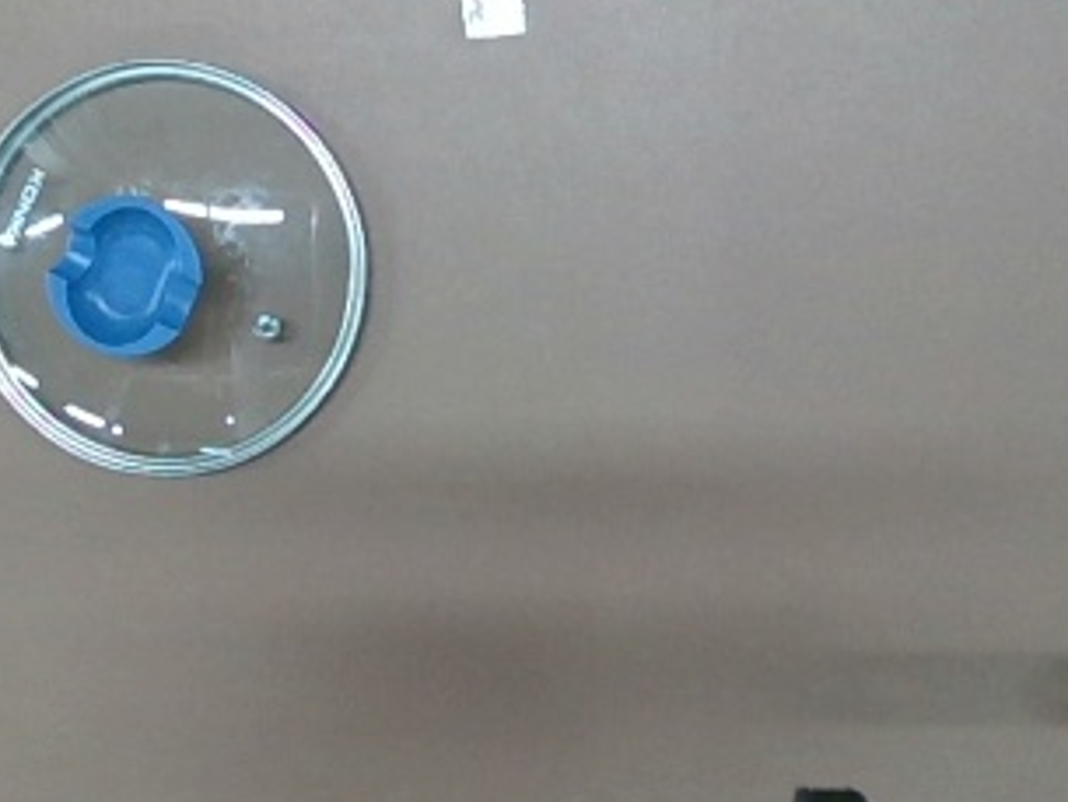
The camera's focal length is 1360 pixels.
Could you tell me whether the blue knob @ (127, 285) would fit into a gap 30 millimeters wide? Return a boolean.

false

